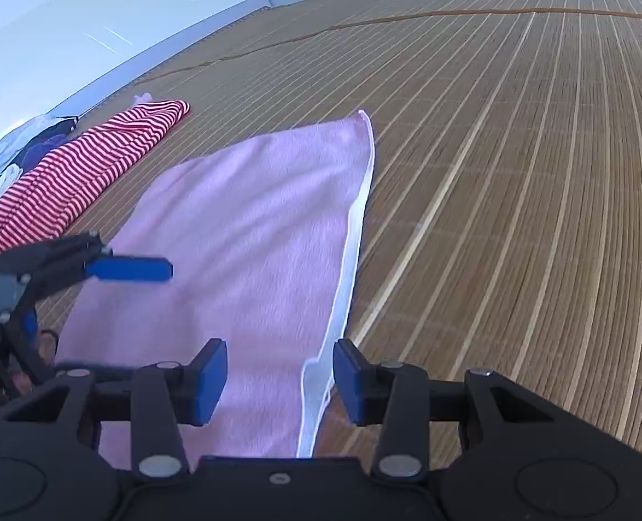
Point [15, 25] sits 1019 millimetres from the camera.
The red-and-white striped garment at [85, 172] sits 538 millimetres from the camera.
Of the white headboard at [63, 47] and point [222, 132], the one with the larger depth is the white headboard at [63, 47].
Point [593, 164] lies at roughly 234 millimetres from the camera.
